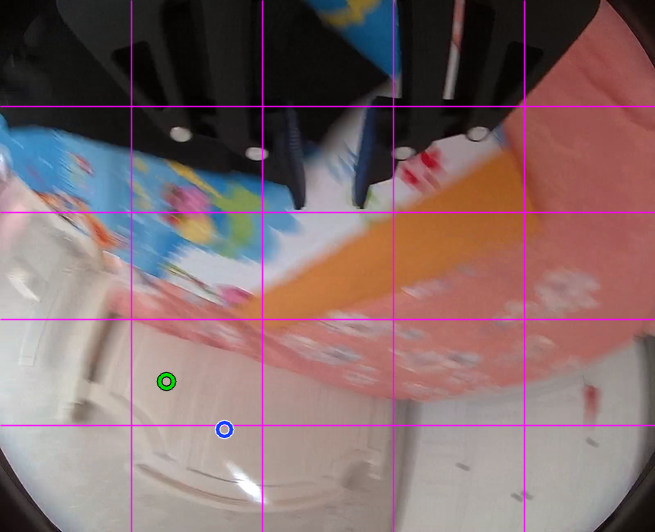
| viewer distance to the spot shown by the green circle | 68 centimetres. |
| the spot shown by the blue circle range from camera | 74 centimetres. |
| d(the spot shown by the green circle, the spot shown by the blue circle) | 29 centimetres. |
